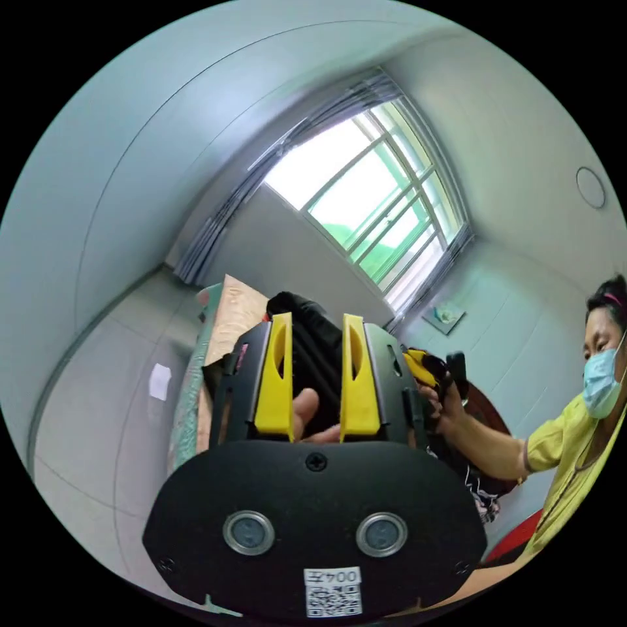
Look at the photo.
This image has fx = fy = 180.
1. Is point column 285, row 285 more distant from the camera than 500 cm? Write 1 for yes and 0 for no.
0
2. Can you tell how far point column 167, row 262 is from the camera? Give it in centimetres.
137.7 cm
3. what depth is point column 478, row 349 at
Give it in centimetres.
178.7 cm
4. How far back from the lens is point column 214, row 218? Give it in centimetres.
129.3 cm
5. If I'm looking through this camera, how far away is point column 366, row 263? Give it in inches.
86.4 in
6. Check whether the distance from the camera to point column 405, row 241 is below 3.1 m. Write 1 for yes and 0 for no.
1
